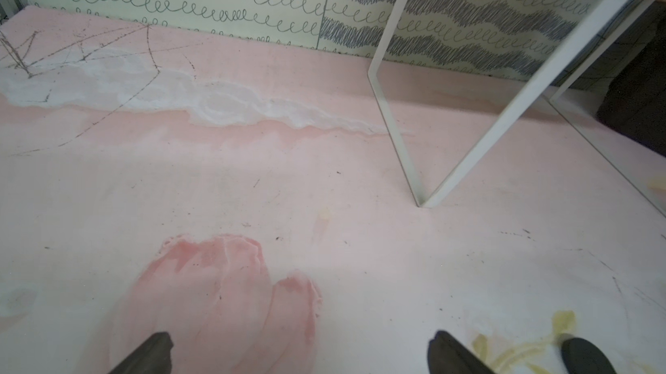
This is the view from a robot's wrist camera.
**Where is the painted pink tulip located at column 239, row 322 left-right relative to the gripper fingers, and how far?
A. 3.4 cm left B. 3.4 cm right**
A

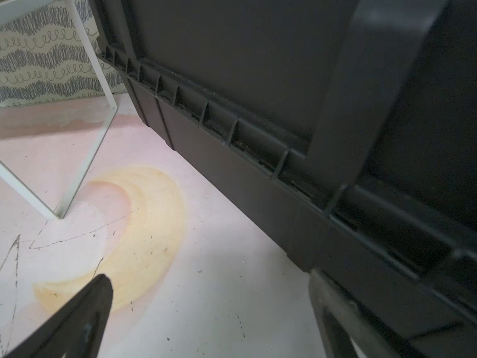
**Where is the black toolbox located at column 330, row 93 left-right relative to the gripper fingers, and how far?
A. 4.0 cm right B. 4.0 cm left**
A

